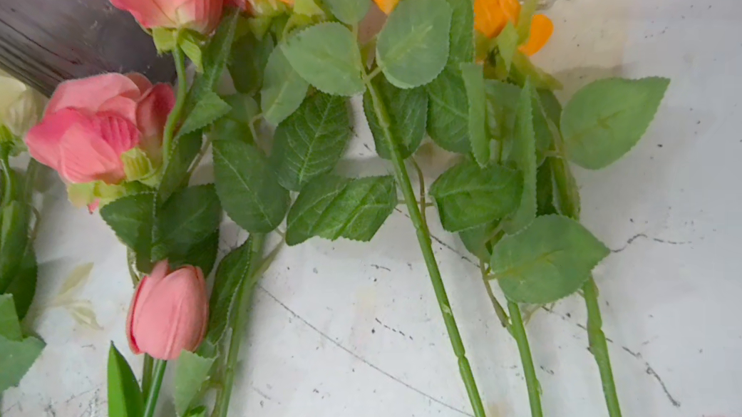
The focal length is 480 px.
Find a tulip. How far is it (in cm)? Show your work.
Pixel: (169, 311)
Opposite edges: (132, 304), (206, 318)
Size in pixels = sqrt((206 - 132)^2 + (318 - 304)^2) = 75 px
Physical size ≈ 3.4 cm
Depth = focal length * physical size / size in pixels = 480 * 3.4 / 75 = 21.8 cm
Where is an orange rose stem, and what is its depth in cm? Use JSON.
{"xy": [378, 103], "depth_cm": 22.7}
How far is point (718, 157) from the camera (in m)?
0.214
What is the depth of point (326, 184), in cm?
24.6
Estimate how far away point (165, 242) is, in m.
0.244
